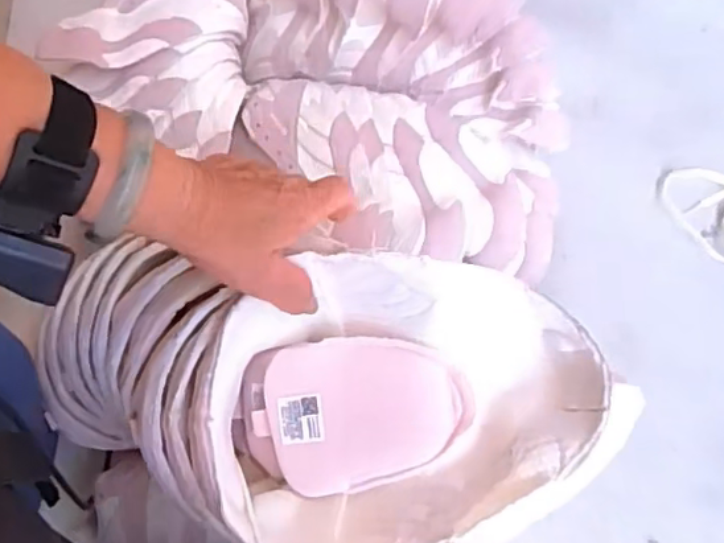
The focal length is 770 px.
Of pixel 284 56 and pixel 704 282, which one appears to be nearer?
pixel 284 56

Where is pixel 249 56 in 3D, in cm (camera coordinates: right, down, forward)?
(-10.3, -19.4, 68.4)

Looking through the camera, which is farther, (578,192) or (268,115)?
(578,192)

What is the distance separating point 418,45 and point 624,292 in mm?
326

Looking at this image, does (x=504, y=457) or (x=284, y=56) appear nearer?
(x=504, y=457)

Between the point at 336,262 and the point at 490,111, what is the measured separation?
12.57 inches

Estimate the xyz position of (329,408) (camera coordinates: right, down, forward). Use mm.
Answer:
(-19, 75, 416)

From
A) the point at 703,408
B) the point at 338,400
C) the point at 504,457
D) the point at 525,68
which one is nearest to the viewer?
the point at 504,457

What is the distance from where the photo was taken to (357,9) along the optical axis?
64.0 centimetres

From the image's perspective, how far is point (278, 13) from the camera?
2.151 feet

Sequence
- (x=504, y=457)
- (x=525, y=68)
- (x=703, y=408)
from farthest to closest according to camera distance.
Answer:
1. (x=703, y=408)
2. (x=525, y=68)
3. (x=504, y=457)

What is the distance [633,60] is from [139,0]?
1.663 feet

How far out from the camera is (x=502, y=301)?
1.271ft

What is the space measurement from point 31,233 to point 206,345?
10.5 cm

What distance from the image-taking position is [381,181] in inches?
25.06

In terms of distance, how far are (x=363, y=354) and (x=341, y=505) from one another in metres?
0.08

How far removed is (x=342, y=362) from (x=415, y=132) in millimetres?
283

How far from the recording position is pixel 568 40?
32.65 inches

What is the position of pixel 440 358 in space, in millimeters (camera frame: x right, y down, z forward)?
(39, 45, 401)

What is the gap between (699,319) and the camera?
77.4 cm

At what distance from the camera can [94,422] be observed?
1.791 ft

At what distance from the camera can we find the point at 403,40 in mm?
642

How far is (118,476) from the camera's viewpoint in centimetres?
56.3
